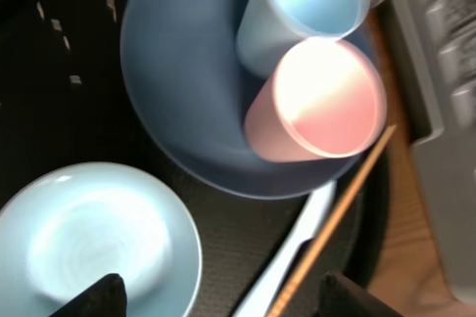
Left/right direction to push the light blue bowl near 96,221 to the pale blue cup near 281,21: right.
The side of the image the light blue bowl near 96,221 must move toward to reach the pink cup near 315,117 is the right.
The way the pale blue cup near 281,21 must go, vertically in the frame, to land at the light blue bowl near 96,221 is down.
